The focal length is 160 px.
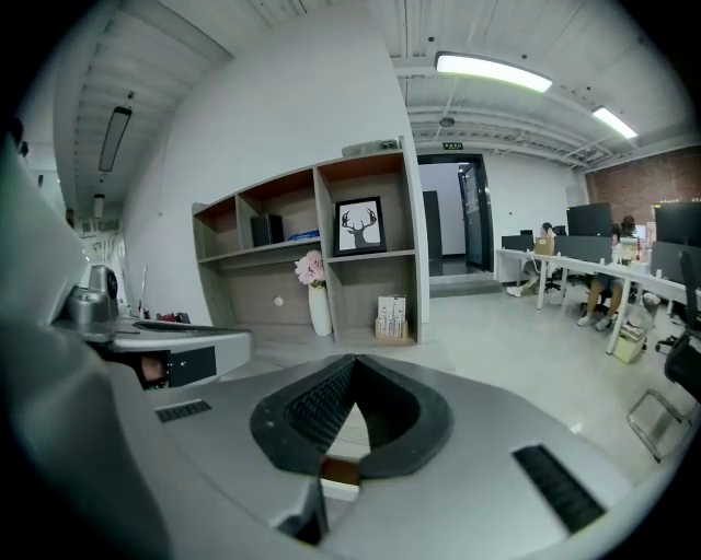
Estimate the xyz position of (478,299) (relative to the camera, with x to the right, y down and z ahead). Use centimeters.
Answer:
(195.7, 38.4, 226.0)

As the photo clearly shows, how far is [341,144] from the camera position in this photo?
50.2 centimetres

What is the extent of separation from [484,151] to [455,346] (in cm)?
352.5

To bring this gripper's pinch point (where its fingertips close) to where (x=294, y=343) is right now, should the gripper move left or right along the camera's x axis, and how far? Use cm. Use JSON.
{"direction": "left", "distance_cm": 20.1}

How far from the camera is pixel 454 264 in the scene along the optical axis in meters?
3.688

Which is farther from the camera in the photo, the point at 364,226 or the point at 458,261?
the point at 458,261

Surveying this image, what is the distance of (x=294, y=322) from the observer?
67.9cm

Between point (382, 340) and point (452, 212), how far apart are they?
411.9 cm

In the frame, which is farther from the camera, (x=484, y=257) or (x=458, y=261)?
(x=458, y=261)

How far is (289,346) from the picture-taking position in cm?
51.3

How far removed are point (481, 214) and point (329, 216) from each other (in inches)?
136.38

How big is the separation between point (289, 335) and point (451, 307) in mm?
2253

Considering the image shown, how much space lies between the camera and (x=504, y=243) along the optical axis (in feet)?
7.498

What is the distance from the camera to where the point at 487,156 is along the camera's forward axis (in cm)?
224.7

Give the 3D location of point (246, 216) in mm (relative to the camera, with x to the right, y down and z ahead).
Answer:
(-395, -217, 525)

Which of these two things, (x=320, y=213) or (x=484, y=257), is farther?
(x=484, y=257)

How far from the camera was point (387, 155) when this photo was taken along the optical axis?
15.22 inches

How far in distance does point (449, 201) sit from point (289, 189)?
4095 millimetres

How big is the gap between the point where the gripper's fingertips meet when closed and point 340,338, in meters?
0.437

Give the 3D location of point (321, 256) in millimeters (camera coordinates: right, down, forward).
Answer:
(-104, -58, 509)

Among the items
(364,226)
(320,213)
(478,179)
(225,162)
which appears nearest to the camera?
(320,213)

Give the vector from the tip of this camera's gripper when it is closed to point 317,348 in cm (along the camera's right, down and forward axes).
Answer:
(-11.3, 18.0, 38.6)

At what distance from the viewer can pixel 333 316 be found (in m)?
0.488

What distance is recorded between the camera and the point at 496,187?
232.4 cm

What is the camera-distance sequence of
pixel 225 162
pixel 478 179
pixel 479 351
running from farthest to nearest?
pixel 478 179 > pixel 479 351 > pixel 225 162

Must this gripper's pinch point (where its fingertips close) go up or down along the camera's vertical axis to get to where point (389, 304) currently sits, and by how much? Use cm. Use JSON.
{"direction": "down", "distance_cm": 4.1}

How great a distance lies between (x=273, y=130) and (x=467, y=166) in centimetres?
386.8
